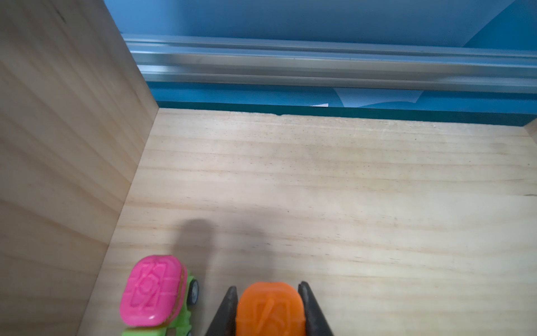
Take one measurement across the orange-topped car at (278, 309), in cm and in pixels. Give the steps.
Actual size ≈ 2.6 cm
Edges: (237, 309), (304, 309)
Apparent size = 304 − 237 = 67 px
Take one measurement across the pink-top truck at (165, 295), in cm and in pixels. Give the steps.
Actual size ≈ 3.9 cm
Edges: (122, 295), (198, 295)
Apparent size = 198 − 122 = 76 px
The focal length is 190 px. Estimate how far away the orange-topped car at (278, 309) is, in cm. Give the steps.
Depth = focal length × actual size / apparent size = 190 × 2.6 / 67 = 7.4 cm
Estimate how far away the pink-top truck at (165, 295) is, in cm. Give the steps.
Depth = focal length × actual size / apparent size = 190 × 3.9 / 76 = 9.8 cm
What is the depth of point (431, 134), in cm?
18.8
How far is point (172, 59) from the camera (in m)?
0.196
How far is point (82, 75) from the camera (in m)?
0.109
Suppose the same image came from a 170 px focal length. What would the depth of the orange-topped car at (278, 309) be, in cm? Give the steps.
Depth = focal length × actual size / apparent size = 170 × 2.6 / 67 = 6.6 cm
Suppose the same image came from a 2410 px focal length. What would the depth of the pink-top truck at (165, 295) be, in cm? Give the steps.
Depth = focal length × actual size / apparent size = 2410 × 3.9 / 76 = 123.7 cm
